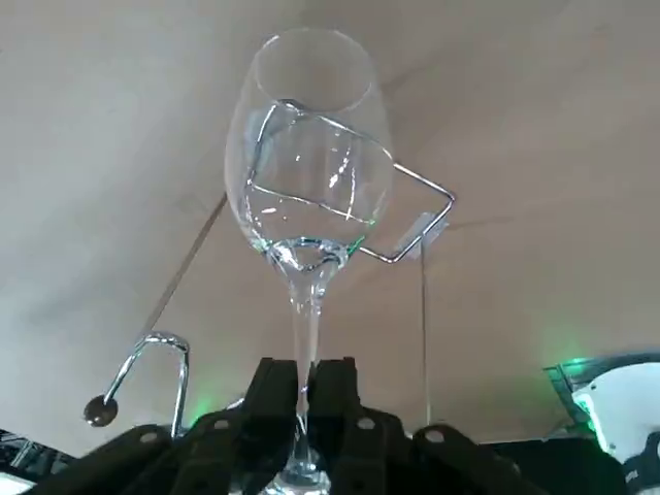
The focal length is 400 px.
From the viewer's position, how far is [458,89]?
1.048ft

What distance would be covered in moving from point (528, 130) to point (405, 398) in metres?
0.526

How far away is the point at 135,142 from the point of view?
40.2 centimetres

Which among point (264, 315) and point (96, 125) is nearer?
point (96, 125)

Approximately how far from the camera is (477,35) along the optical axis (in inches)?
11.42

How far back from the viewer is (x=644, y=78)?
29.4cm

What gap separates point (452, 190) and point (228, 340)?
1.471 feet

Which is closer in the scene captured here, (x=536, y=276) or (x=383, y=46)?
(x=383, y=46)

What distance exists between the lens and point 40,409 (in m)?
1.081

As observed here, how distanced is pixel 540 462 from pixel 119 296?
790mm

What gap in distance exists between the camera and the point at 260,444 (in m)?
0.110

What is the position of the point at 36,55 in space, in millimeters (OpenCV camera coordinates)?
(-263, -174, 351)

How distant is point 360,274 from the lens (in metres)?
0.496

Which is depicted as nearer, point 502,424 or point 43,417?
point 502,424

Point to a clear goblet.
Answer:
(307, 175)

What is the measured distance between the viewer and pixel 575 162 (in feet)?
1.145

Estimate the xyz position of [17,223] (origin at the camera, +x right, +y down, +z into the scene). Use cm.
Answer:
(-41.6, -3.8, 52.0)

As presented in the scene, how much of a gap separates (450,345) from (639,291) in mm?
238
